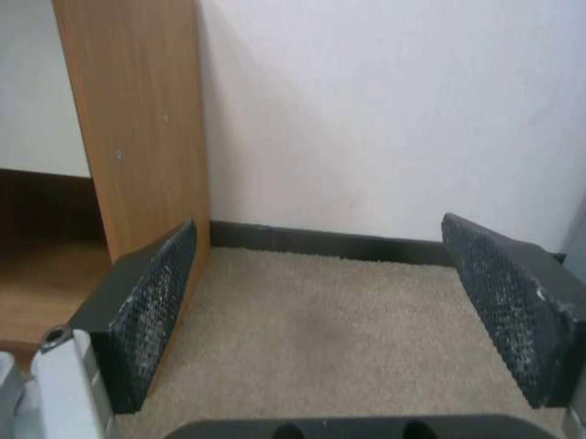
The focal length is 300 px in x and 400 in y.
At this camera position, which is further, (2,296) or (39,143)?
(2,296)

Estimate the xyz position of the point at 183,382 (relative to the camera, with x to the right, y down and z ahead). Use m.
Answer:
(-0.182, 0.205, 0.488)

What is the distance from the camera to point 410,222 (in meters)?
0.68

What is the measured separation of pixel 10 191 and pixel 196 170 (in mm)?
397

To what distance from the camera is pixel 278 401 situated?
48.1 cm

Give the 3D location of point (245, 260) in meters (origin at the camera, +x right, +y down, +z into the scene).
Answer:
(-0.116, 0.075, 0.712)

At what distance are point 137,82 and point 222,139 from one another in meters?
0.27

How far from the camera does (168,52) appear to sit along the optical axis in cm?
45.1

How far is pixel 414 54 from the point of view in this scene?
1.795 feet

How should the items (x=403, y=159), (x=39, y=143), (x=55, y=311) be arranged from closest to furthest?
(x=39, y=143) < (x=55, y=311) < (x=403, y=159)

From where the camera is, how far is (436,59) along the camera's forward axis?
0.55m

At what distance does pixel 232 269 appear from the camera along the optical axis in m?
0.69

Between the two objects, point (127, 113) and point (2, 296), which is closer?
point (127, 113)

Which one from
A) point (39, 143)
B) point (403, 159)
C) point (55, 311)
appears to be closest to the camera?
point (39, 143)

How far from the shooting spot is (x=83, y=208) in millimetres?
684

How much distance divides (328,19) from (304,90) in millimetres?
106

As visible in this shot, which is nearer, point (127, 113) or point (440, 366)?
point (127, 113)

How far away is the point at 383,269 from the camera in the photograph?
0.73 metres

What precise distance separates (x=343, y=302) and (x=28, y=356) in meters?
0.56

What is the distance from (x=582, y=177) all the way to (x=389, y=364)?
523mm

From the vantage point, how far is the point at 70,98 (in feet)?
0.97

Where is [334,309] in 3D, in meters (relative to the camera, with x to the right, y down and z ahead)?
(0.088, 0.147, 0.634)

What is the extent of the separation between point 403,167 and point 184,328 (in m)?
0.51
